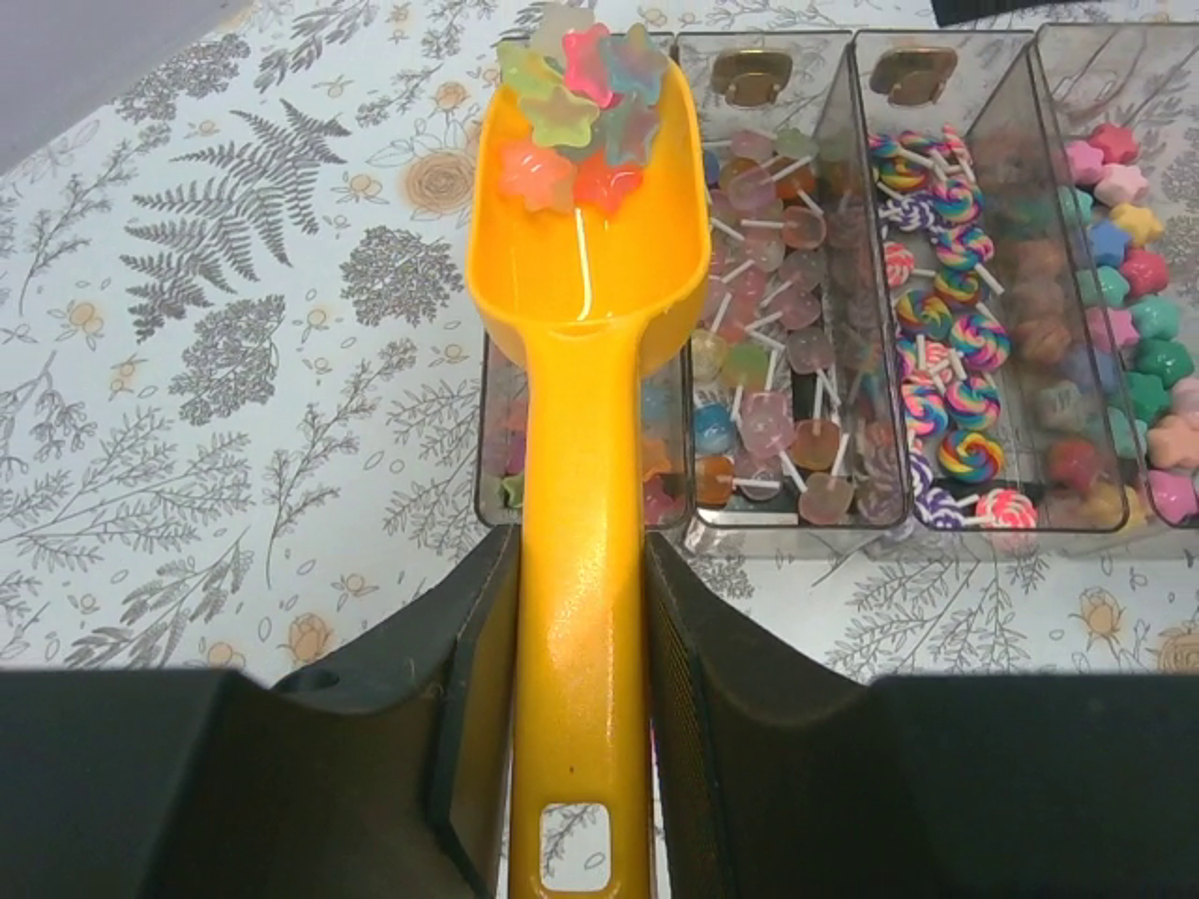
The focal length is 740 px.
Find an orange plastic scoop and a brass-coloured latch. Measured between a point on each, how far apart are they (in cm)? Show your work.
Orange plastic scoop: pixel (589, 298), depth ~ 19.8 cm
Brass-coloured latch: pixel (752, 75), depth ~ 35.2 cm
Gap in the image plane ~ 16.2 cm
Depth gap = 35.2 - 19.8 = 15.4 cm
Distance = sqrt(gap in the image plane**2 + depth gap**2) = sqrt(16.2**2 + 15.4**2) = 22.4 cm
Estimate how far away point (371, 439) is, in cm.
34.2
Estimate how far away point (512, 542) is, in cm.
13.4
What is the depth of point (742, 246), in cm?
36.0
